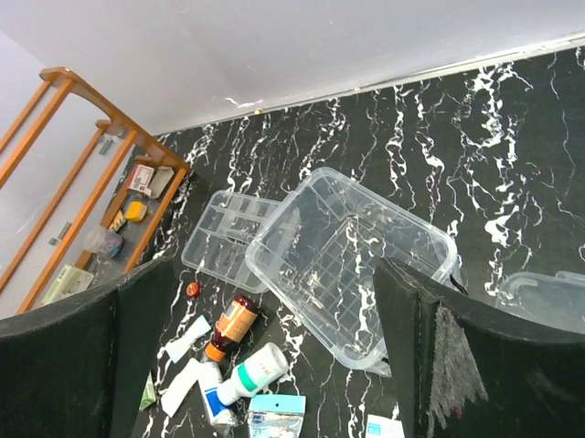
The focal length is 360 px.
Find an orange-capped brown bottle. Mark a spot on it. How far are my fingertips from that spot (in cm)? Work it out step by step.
Where the fingertips would meet: at (273, 262), depth ≈ 14.9 cm
Orange-capped brown bottle: at (240, 315), depth ≈ 52.5 cm
Ahead = object depth - fingertip depth = 52.5 - 14.9 = 37.6 cm
Right of the fingertips ≈ -6.8 cm
Down from the fingertips ≈ 11.9 cm
Distance = √(ahead² + right² + down²) = √(37.6² + (-6.8)² + 11.9²) = 40.0 cm
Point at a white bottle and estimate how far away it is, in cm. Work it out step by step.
Pixel: (267, 364)
Edge pixels: (220, 401), (282, 353)
Size in the image = √((282 - 220)² + (401 - 353)²) = 78 px
Physical size ≈ 10.6 cm
Distance = focal length × physical size / size in the image = 360 × 10.6 / 78 = 48.9 cm
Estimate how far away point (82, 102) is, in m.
0.888
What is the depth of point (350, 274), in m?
0.518
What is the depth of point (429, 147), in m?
0.551
